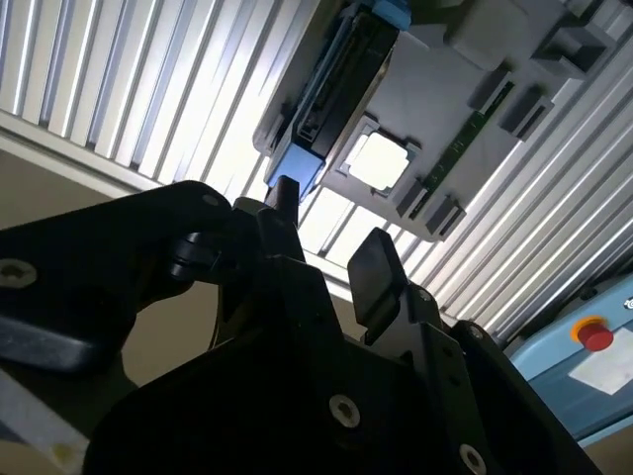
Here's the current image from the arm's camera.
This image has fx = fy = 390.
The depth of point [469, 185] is 14.4 in.
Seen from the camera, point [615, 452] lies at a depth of 23.3 in.
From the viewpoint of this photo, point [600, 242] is 16.0 in away.
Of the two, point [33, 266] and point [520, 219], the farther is point [520, 219].
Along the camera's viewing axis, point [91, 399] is 2.4 in out.
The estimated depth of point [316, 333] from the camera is 3.1 in.
